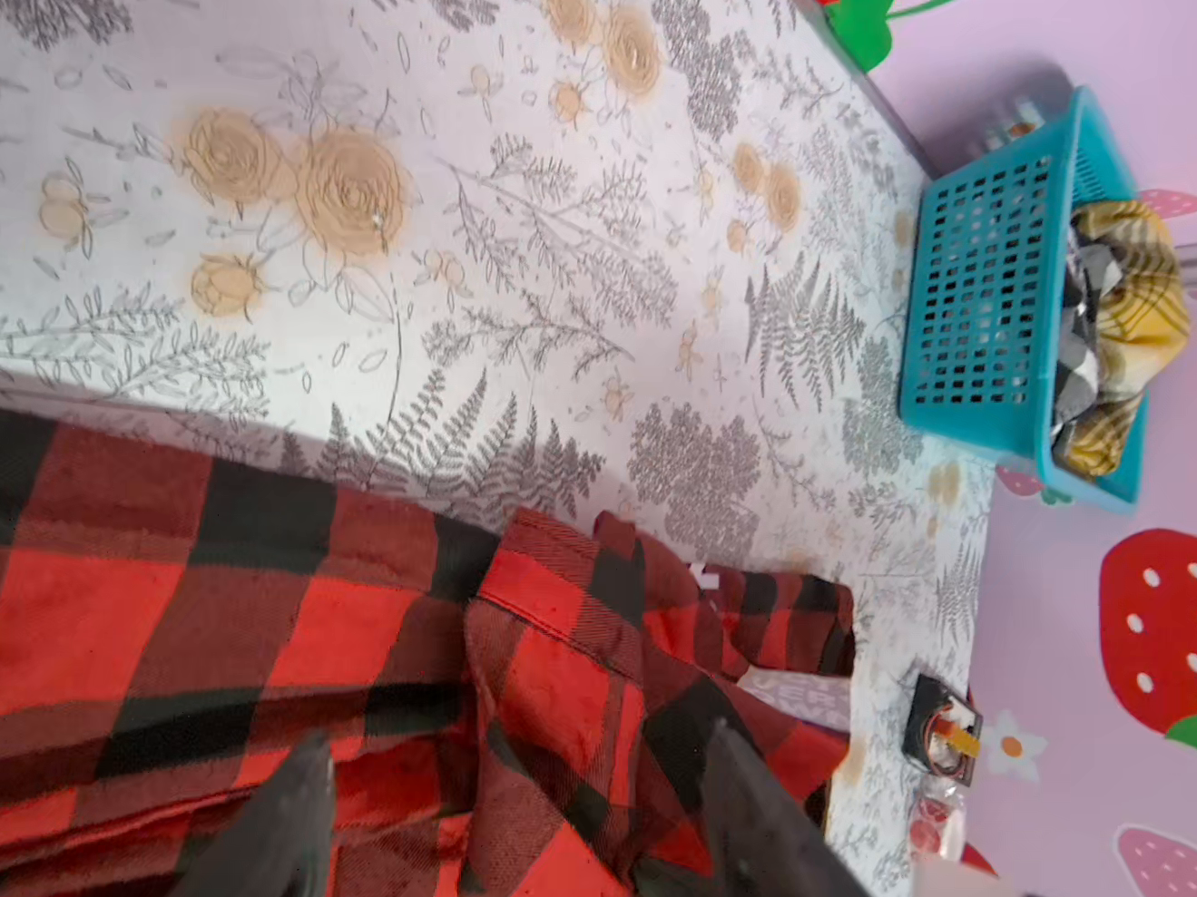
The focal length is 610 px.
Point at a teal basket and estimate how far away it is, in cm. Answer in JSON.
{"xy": [986, 277], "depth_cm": 44.6}
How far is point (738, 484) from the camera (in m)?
0.372
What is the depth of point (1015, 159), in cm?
44.1
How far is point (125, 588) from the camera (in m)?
0.169
